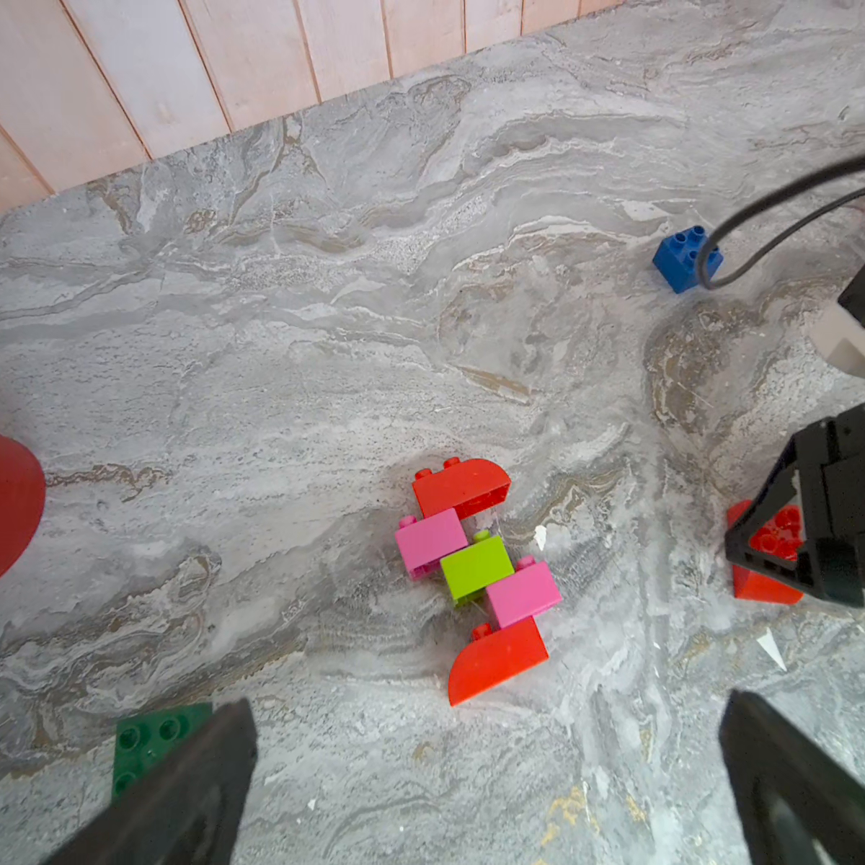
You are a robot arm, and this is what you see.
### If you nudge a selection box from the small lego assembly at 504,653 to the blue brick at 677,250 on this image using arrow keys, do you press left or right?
right

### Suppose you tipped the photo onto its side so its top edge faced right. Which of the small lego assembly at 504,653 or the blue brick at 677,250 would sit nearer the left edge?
the small lego assembly

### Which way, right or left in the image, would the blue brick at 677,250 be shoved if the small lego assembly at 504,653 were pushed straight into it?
right

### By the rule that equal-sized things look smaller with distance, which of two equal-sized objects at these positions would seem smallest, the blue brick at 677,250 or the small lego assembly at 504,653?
the blue brick

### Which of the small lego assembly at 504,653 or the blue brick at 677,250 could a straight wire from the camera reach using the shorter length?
the small lego assembly

